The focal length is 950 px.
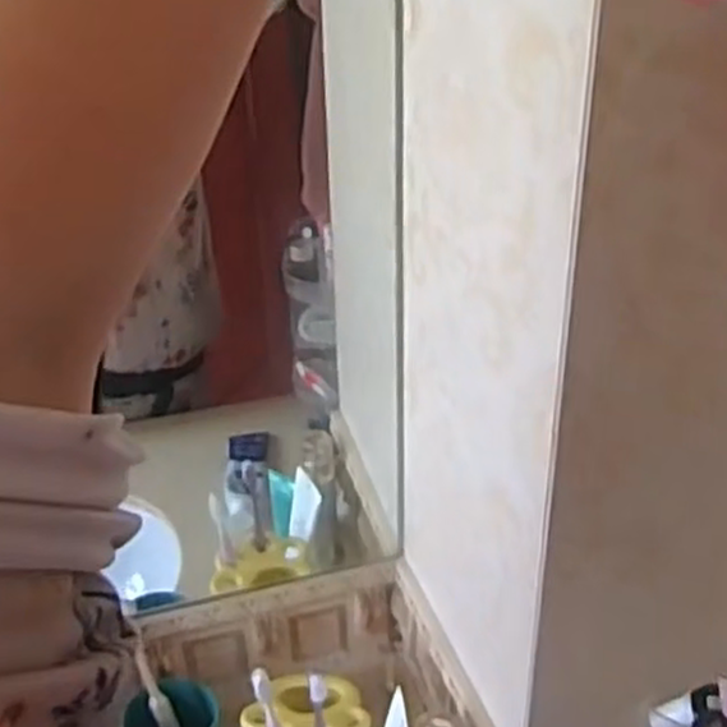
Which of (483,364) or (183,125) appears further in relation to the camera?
(483,364)

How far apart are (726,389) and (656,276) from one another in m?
0.098

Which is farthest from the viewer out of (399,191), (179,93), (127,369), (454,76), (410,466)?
(127,369)

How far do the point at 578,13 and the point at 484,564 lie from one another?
0.407 meters

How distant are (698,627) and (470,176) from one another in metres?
0.351

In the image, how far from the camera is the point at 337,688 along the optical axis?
87.2 centimetres

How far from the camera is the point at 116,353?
134.3cm

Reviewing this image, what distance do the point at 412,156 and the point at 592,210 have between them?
0.238 m

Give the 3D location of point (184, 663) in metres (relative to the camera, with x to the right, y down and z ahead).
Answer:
(-0.169, 0.285, 0.904)

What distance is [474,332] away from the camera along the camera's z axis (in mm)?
616

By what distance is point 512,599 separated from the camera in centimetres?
65.1

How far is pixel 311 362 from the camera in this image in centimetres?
128.9

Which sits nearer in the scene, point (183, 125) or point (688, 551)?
point (183, 125)

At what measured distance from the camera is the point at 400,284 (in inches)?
29.83

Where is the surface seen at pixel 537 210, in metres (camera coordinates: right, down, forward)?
(0.093, -0.082, 0.505)

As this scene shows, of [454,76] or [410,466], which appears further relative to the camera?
[410,466]

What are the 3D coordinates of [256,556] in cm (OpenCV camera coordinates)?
(-11.4, 20.6, 101.4)

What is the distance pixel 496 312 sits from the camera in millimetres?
580

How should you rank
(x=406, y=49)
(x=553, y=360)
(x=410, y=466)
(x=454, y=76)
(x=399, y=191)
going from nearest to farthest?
(x=553, y=360) < (x=454, y=76) < (x=406, y=49) < (x=399, y=191) < (x=410, y=466)

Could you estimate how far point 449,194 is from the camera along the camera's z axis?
62.2 cm

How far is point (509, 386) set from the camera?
22.80 inches

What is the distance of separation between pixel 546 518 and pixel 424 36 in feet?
1.043

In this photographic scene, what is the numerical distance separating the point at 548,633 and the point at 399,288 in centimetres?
29.0
